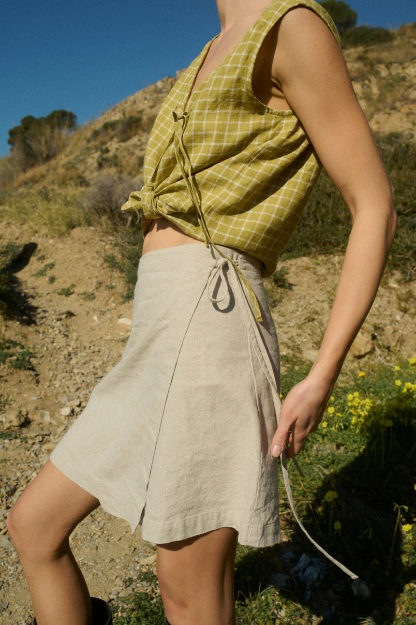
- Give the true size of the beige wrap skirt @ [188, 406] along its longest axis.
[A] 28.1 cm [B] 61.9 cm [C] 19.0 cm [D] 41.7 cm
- [D]
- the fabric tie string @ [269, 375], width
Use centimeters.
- 1.1 cm
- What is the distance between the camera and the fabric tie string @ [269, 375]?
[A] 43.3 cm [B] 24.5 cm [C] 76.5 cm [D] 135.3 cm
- [C]
